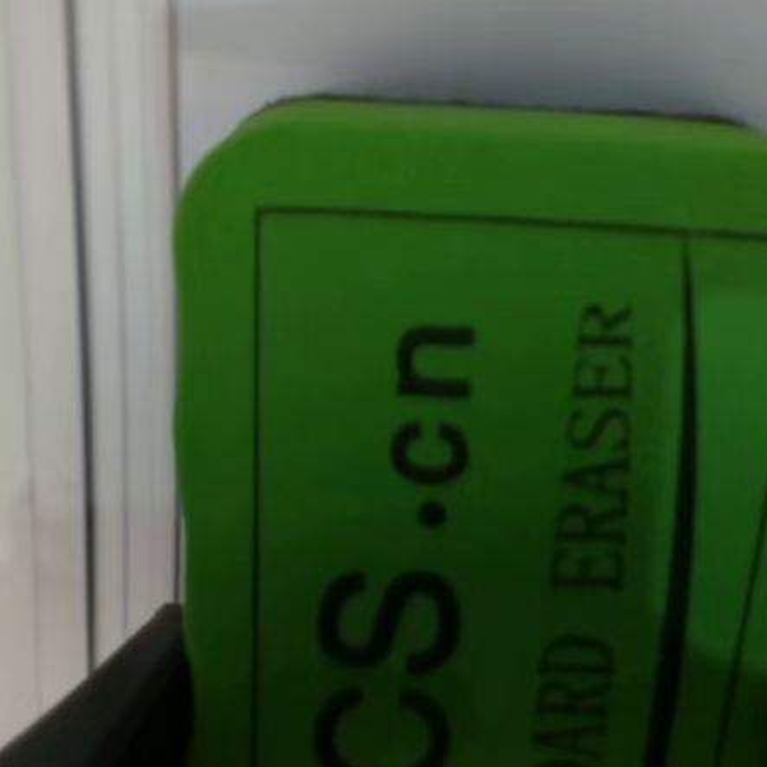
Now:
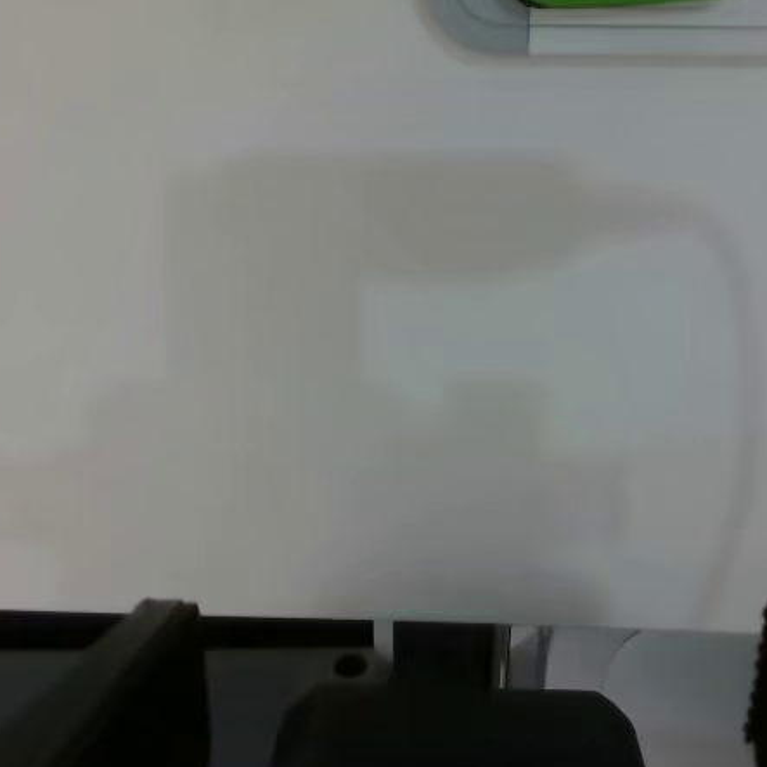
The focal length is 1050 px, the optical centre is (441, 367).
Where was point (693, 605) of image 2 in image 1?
out of view
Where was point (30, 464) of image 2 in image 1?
out of view
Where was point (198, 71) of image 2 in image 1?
out of view
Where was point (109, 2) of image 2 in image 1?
out of view
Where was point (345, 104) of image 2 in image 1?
out of view
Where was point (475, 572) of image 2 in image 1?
out of view
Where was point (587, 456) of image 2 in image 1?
out of view
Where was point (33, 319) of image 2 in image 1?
out of view
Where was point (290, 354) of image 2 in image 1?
out of view
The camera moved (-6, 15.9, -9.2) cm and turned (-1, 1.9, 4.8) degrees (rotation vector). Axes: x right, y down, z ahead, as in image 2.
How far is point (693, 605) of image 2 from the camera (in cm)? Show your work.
In image 1: out of view, so can't triangulate
Depth ≈ 33.7 cm
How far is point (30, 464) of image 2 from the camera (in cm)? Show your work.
In image 1: out of view, so can't triangulate
Depth ≈ 32.1 cm
